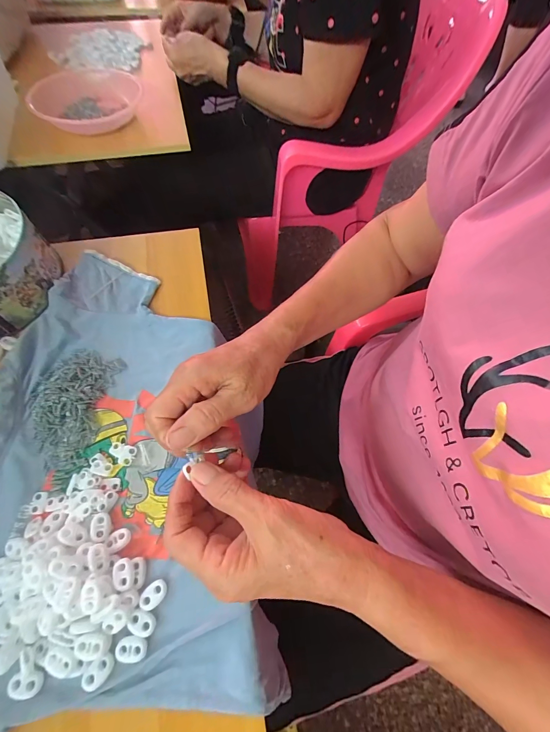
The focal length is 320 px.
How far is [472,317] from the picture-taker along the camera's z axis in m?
0.183

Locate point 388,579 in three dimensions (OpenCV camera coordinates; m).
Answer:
(0.069, 0.130, 0.193)

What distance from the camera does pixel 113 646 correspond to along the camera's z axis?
238 mm

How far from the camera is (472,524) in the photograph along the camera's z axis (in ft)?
0.640

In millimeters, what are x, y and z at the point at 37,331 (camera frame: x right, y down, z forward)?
(-271, -39, 361)

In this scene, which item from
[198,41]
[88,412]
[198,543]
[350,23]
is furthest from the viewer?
[198,41]

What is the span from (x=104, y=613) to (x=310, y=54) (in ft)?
2.655

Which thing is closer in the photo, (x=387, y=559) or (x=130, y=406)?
(x=387, y=559)

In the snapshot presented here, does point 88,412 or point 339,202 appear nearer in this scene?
point 88,412

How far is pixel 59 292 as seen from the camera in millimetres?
377

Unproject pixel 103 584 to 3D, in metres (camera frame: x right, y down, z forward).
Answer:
(-0.133, 0.170, 0.246)

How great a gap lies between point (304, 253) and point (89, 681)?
1176mm

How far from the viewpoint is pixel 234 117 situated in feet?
2.510

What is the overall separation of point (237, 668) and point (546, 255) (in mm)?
333

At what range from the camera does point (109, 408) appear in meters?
0.328

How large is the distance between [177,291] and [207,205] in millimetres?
475

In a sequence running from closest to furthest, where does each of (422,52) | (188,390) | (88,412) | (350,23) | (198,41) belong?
1. (188,390)
2. (88,412)
3. (350,23)
4. (198,41)
5. (422,52)

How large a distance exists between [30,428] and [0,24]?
1.126 meters

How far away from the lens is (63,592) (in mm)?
236

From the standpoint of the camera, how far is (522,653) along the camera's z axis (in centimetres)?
19.7

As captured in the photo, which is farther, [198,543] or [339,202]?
[339,202]

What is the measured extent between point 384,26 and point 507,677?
0.825 meters

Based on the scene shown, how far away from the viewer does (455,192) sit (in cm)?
25.0
